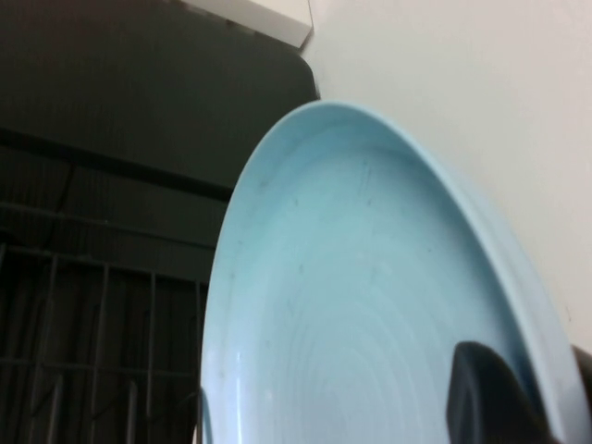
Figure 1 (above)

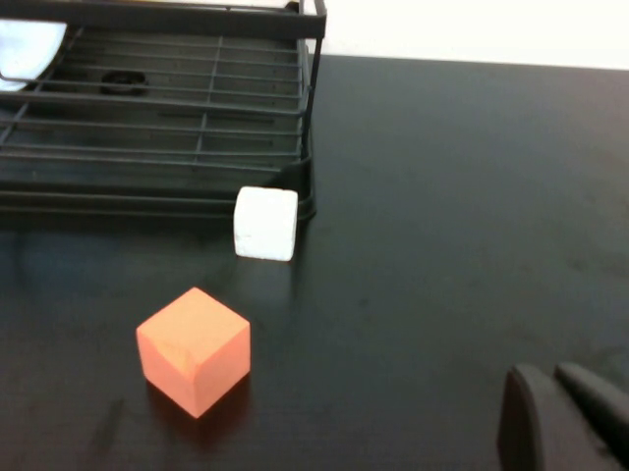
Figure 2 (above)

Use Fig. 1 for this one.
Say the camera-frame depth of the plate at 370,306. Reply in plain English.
Roughly 19.8 centimeters from the viewpoint.

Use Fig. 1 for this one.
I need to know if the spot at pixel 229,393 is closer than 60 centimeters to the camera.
yes

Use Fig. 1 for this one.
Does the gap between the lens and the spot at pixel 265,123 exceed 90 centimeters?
no

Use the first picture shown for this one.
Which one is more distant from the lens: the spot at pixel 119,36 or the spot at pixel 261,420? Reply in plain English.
The farther one is the spot at pixel 119,36.

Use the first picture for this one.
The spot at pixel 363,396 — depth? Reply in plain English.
Its depth is about 20.2 centimeters.

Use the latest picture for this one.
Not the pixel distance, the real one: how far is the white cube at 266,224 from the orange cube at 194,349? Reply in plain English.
Somewhere around 12.4 centimeters.

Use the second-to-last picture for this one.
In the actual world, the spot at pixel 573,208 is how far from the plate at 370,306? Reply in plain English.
21.4 centimeters

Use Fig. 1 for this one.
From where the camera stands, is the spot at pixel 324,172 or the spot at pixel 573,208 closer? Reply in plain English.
It looks like the spot at pixel 324,172 is nearer.

